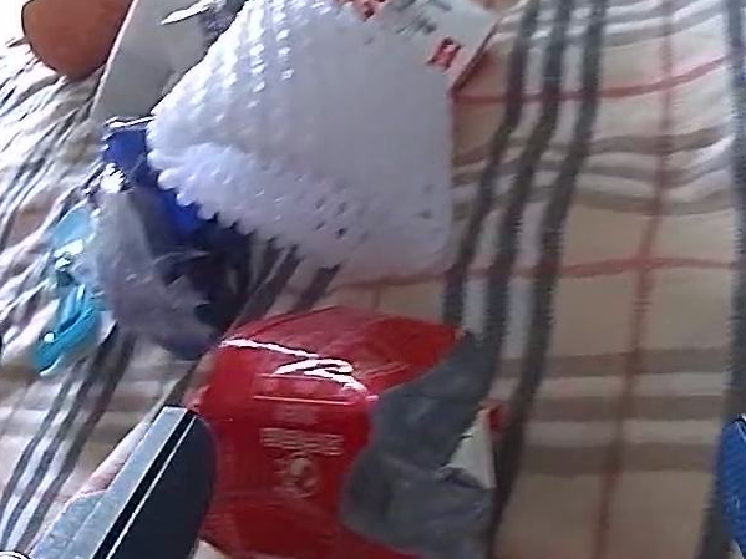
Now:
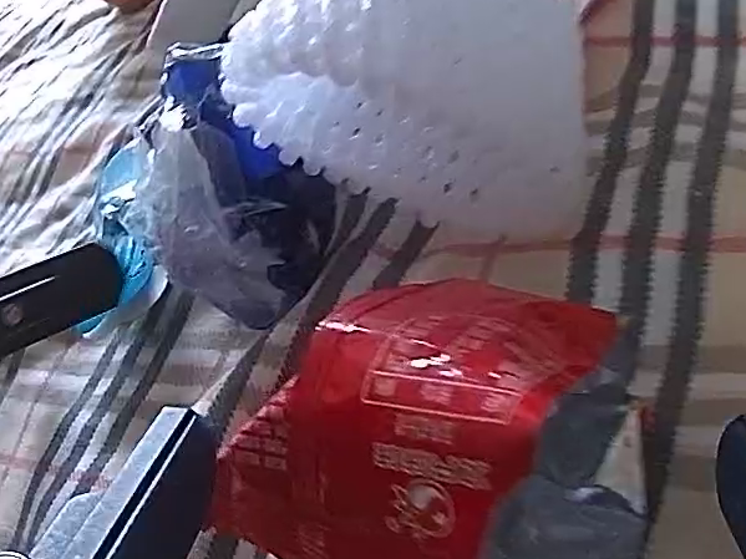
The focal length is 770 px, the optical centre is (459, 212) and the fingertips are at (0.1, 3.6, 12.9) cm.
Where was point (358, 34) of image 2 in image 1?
[254, 110]
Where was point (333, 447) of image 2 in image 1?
[233, 436]
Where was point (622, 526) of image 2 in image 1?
[474, 502]
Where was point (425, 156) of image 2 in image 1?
[318, 208]
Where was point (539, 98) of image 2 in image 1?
[405, 156]
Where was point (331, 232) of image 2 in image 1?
[249, 276]
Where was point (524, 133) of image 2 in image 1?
[395, 185]
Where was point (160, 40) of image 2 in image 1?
[102, 109]
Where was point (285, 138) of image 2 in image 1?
[203, 197]
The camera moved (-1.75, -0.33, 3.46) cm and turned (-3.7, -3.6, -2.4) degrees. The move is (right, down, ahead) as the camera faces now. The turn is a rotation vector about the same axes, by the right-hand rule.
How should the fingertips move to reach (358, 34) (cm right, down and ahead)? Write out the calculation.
In image 1: (254, 110)
Lens distortion: too large to triangulate
Depth ~ 15.2 cm
Right of the camera = (x - centre x) * depth / focal length = (358 - 459) * 15.2 / 770 = -2.0 cm
Down from the camera = (y - centre y) * depth / focal length = (34 - 212) * 15.2 / 770 = -3.5 cm
From the fingertips = (right, down, depth) - fingertips = (-2.0, -3.5, 15.2) - (0.1, 3.6, 12.9) = (-2.1, -7.1, 2.3) cm
If I closed now, would that point be between the fingertips? no
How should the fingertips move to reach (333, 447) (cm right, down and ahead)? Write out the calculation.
In image 1: (233, 436)
Lens distortion: large, but it has little effect on this depth
Corrected for the turn = (233, 436) rotated by (3.7, 3.6, 2.4) degrees = (280, 372)
Parallax in y = 372 - 447 = -75 px
Pixels from centre = 372 - 212 = 160 px
Depth = (focal length * move down - pixels from centre * move ahead) / parallax = (770 * (-0.33) - 160 * 3.46) / (-75) = (-254.1 - 553.6) / (-75) = -807.7 / (-75) = 10.8 cm
Right of the camera = (x - centre x) * depth / focal length = (333 - 459) * 10.8 / 770 = -1.8 cm
Down from the camera = (y - centre y) * depth / focal length = (447 - 212) * 10.8 / 770 = 3.3 cm
From the fingertips = (right, down, depth) - fingertips = (-1.8, 3.3, 10.8) - (0.1, 3.6, 12.9) = (-1.9, -0.3, -2.1) cm
If I closed now, would that point be between the fingertips? yes
